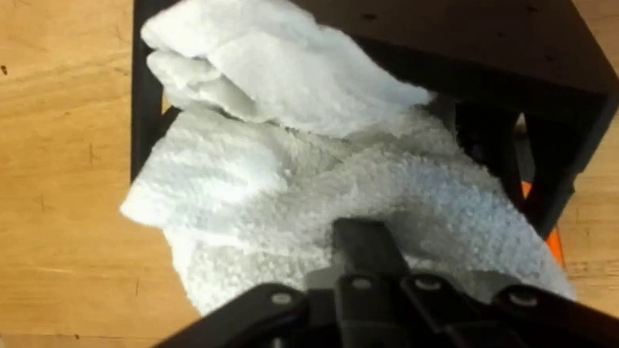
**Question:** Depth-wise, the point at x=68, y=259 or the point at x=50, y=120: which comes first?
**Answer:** point at x=50, y=120

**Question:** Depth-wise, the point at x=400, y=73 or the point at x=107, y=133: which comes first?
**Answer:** point at x=400, y=73

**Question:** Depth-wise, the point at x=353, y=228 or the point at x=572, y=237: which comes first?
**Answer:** point at x=353, y=228

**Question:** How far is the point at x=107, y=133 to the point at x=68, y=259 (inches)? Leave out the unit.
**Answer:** 4.9

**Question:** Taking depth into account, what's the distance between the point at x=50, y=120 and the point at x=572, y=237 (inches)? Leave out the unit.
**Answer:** 12.5

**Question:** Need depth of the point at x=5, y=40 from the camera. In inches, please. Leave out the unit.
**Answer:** 13.3

